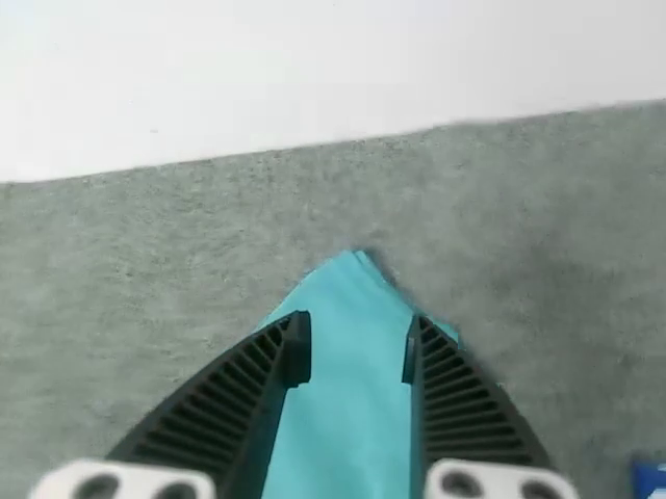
the spot at pixel [83, 125] minus the spot at pixel [385, 378] depth:
8.6 centimeters.
camera-to-spot at pixel [521, 143] distance:
37.6 centimeters.
depth to the spot at pixel [632, 355]:
29.8 centimeters.
the spot at pixel [374, 257] depth value:
35.4 centimeters.
depth to the spot at pixel [151, 236]:
39.0 centimeters.
